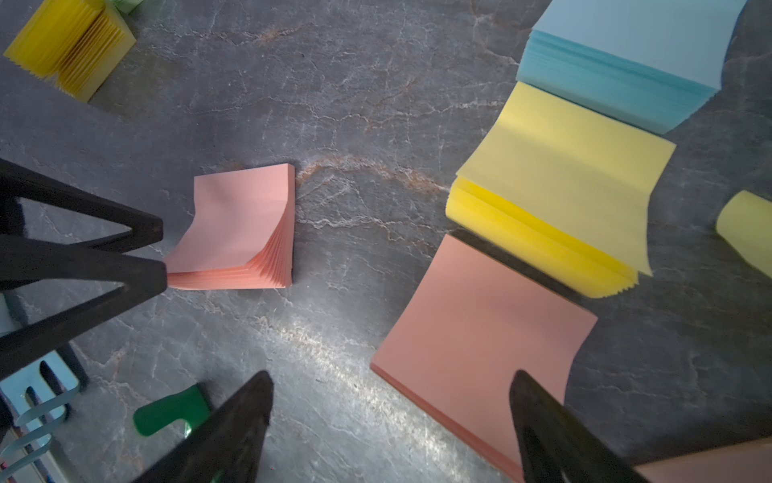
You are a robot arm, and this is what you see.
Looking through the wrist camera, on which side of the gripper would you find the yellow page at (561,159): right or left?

Right

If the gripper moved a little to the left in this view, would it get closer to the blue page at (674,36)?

No

